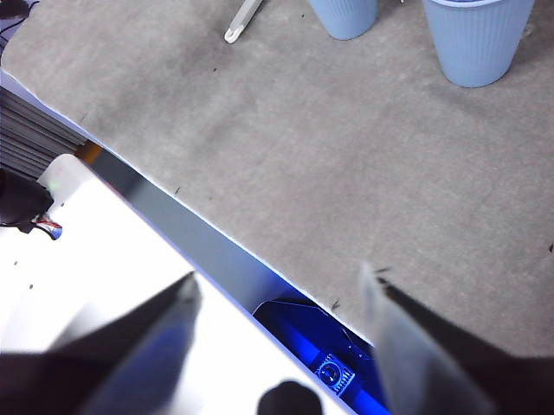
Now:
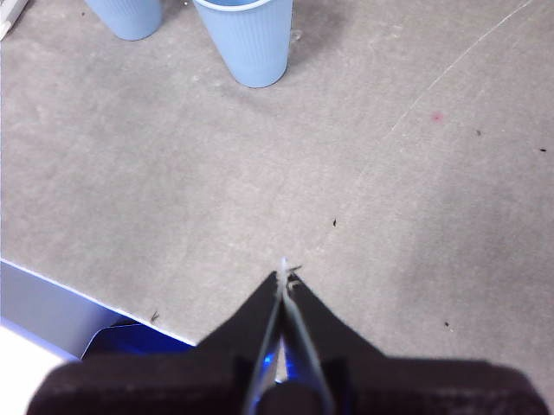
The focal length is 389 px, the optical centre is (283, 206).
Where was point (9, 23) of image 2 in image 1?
[242, 27]
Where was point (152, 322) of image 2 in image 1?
[333, 310]
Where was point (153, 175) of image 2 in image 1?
[349, 170]
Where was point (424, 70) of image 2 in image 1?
out of view
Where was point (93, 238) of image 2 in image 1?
[289, 221]
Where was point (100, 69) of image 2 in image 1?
[313, 68]
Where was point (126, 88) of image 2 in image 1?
[334, 86]
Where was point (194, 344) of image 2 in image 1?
[370, 342]
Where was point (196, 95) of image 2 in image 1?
[402, 94]
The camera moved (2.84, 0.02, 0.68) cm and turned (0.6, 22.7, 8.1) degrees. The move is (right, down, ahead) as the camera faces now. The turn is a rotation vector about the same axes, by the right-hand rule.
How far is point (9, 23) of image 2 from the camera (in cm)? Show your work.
In image 1: (242, 27)
Lens distortion: small
With the camera's turn undone = (242, 27) rotated by (-0.6, -22.7, -8.1) degrees = (41, 26)
Parallax in x = 41 - 9 = 32 px
Pixels from centre = 41 - 283 = -242 px
Depth = (focal length · move right - pixels from centre · move ahead) / parallax = (389 · 2.84 - (-242) · 0.68) / 32 = (1104.76 - (-164.56)) / 32 = 1269.32 / 32 = 39.7 cm
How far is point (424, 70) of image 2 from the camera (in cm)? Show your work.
In image 1: out of view, so can't triangulate
Depth ≈ 36.0 cm
